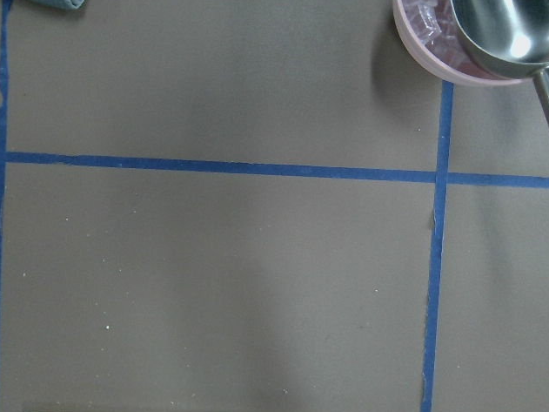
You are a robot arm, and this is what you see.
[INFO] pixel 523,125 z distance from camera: 35.8 cm
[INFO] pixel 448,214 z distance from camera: 36.2 cm
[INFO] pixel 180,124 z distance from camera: 36.6 cm
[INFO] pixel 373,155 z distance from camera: 36.2 cm
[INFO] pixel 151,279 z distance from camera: 37.2 cm
